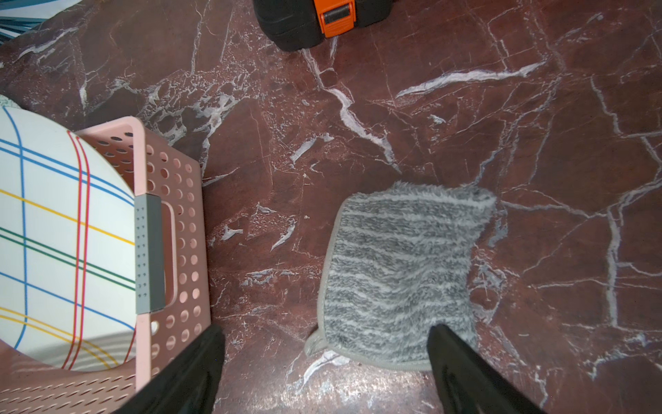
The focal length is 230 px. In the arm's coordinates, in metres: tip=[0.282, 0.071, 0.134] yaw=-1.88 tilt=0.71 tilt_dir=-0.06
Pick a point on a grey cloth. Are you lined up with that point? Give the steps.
Grey cloth: at (401, 272)
Where the gripper would land, going straight down: (351, 297)
Gap right in the picture ≈ 0.039 m
Gap up in the picture ≈ 0.021 m
Picture right, in the arm's axes = (cos(yaw), sin(yaw)) = (cos(-1.88), sin(-1.88)) = (-0.304, -0.953)
Picture up, in the arm's axes = (-sin(yaw), cos(yaw)) = (0.953, -0.304)
Move = gap right · picture right + gap up · picture up = 0.039 · (-0.304, -0.953) + 0.021 · (0.953, -0.304) = (0.008, -0.044) m
Target = tip + move = (0.282, 0.071) + (0.008, -0.044) = (0.290, 0.027) m
Distance to move = √(0.008² + (-0.044)²) = 0.045 m
Lined up (within 0.02 m)? 0.045 ≥ 0.02, so no
